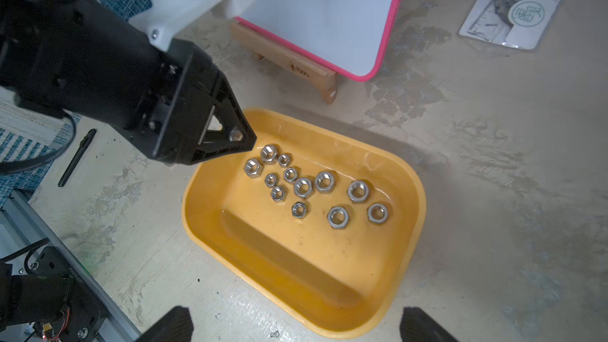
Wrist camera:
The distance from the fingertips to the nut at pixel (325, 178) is 21 centimetres.
